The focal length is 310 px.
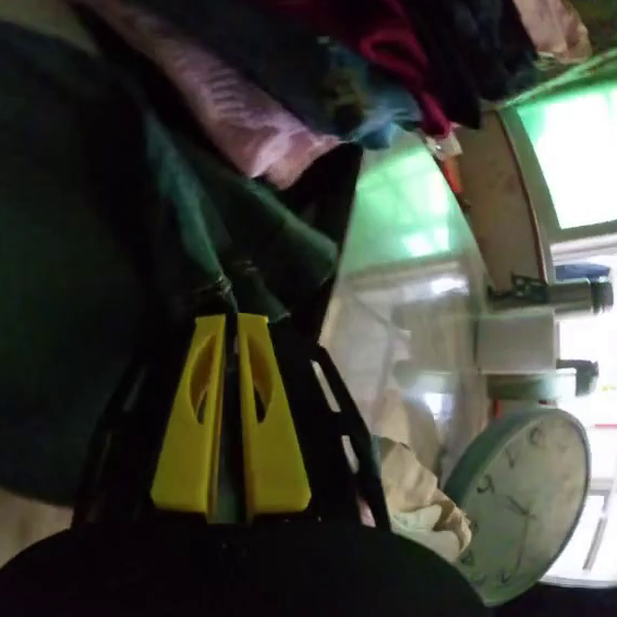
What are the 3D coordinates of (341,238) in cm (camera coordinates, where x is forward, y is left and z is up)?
(28.8, -3.3, 6.6)

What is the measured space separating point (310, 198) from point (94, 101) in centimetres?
22.6

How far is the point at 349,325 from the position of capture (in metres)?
0.28

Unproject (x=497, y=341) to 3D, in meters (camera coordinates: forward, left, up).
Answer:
(0.622, -0.421, -0.067)

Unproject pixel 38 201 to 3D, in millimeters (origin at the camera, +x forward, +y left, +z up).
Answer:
(127, 156, 68)

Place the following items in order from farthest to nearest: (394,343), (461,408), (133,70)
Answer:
1. (461,408)
2. (394,343)
3. (133,70)

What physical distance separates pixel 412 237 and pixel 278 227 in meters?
0.26

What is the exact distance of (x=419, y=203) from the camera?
0.45m

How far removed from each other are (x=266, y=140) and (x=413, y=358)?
0.29 metres

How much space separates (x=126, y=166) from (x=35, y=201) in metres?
0.07

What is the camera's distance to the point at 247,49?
186mm

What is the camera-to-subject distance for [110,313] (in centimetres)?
15.7

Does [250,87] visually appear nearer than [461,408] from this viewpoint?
Yes

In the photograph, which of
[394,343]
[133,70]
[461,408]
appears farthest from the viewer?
[461,408]

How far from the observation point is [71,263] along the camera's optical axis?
0.14 m

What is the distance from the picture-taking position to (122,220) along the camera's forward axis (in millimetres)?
164

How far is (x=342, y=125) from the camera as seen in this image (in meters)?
0.21

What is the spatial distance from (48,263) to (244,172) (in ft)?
0.51

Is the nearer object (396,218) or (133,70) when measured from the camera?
(133,70)

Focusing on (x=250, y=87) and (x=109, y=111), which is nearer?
(x=109, y=111)

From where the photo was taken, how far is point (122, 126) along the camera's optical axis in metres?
0.16

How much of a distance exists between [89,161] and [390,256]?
310mm

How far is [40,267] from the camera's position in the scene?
128 millimetres
